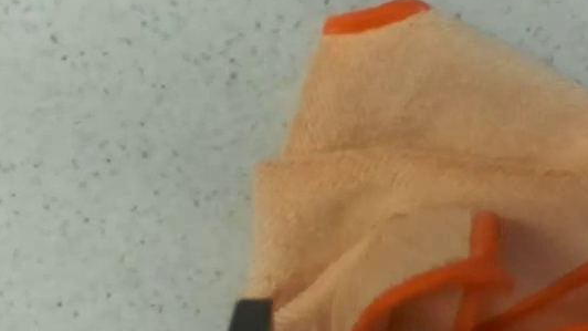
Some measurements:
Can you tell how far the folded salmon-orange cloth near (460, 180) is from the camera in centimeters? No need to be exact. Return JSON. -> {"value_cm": 24}
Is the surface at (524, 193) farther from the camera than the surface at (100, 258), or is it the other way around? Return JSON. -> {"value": "surface at (100, 258)"}
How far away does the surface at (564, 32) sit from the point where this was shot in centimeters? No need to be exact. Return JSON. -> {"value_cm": 24}
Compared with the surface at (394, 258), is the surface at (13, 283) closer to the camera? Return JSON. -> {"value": false}
